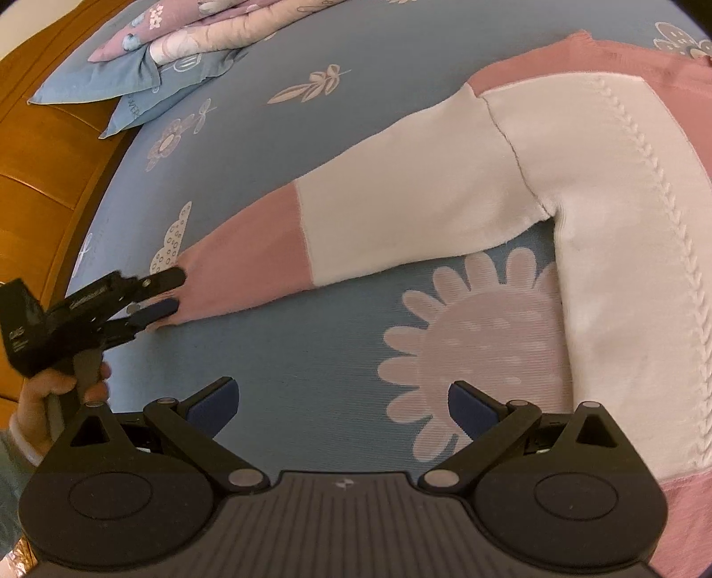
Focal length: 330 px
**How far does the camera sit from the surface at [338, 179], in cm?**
~26.9 cm

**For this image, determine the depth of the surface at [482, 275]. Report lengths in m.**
~0.192 m

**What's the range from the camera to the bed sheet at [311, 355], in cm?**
~23.4 cm

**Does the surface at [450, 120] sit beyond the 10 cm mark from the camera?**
yep

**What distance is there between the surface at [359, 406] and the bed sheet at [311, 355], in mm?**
~53 mm

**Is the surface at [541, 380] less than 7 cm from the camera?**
nope

